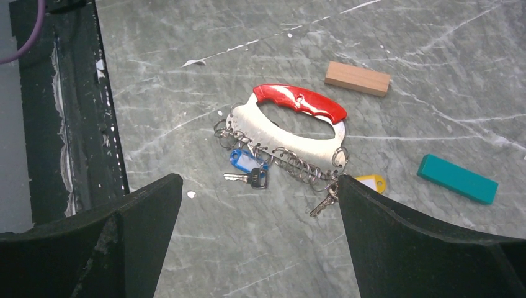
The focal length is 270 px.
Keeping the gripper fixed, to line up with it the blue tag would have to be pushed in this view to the right.
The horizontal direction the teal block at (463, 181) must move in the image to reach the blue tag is left.
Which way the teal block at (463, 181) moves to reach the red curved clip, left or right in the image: left.
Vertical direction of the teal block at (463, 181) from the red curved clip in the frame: down
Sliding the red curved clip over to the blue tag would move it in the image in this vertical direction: down.
